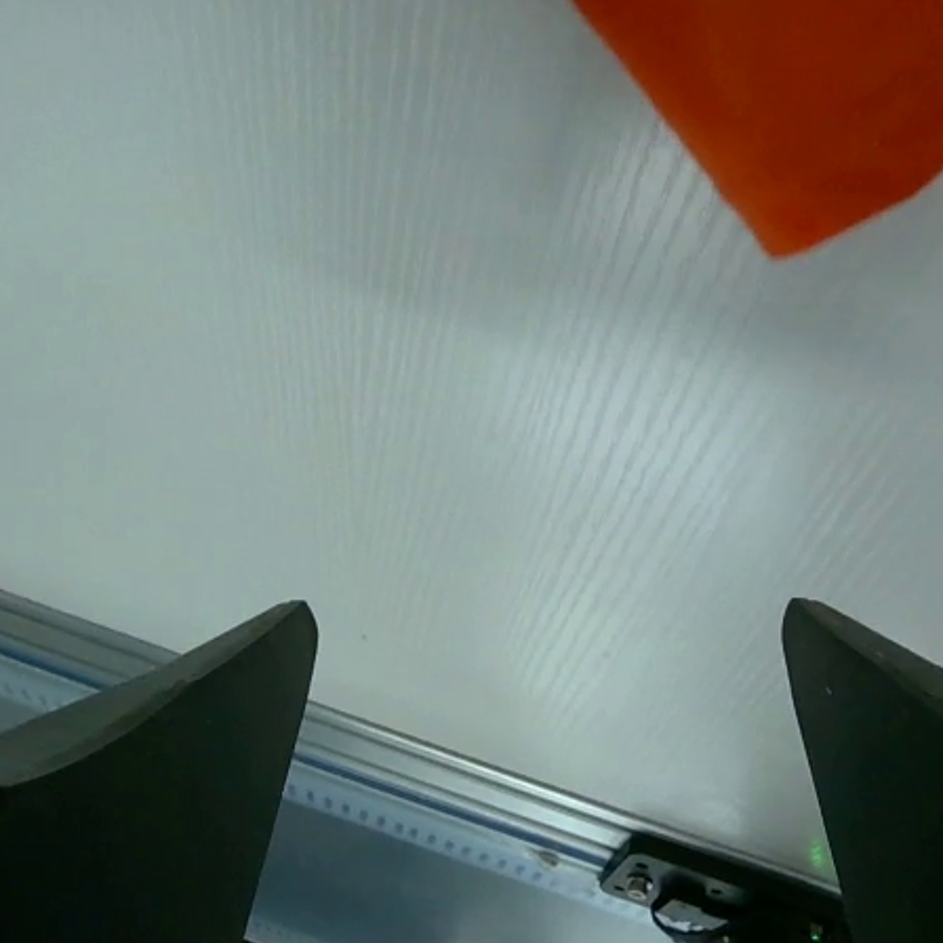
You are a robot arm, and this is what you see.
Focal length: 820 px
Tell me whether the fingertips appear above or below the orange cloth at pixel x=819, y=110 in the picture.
below

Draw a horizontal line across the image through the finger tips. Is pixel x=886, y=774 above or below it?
below

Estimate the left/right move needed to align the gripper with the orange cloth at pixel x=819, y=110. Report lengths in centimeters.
right 4.8

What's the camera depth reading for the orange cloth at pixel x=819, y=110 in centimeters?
14.4

